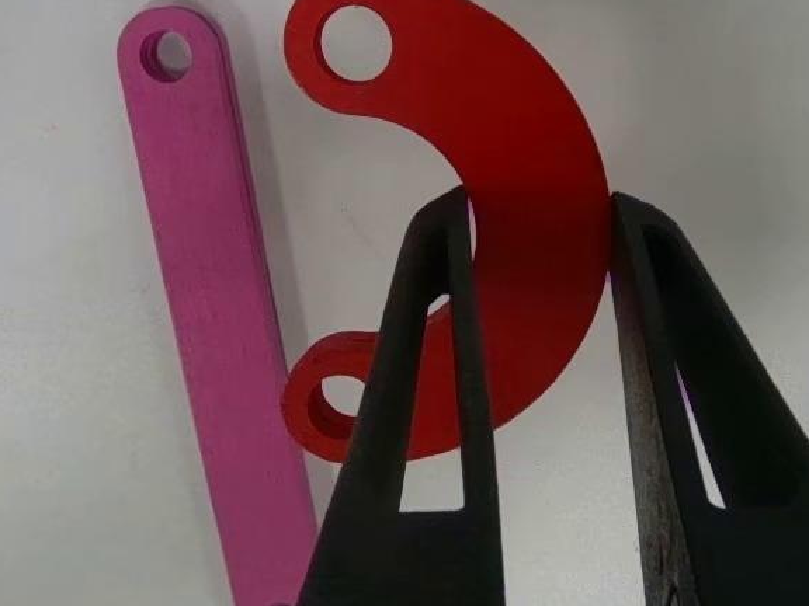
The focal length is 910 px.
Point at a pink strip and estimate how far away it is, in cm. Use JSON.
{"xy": [184, 112], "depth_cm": 16.3}
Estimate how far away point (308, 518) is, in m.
0.18
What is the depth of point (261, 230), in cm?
17.0
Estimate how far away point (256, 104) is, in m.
0.17
